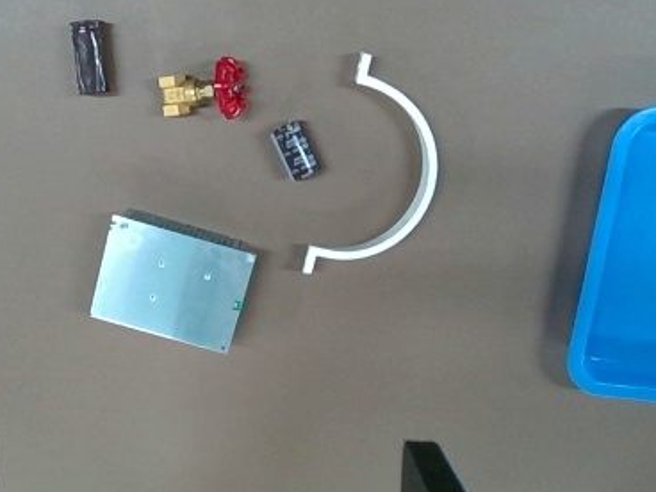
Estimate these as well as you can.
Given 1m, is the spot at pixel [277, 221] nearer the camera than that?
Yes.
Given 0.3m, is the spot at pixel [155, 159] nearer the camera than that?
No.
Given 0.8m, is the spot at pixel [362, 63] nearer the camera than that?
Yes.
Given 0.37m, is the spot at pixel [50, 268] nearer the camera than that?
No.
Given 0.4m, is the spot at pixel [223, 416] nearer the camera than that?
No.
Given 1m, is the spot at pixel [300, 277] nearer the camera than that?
Yes.
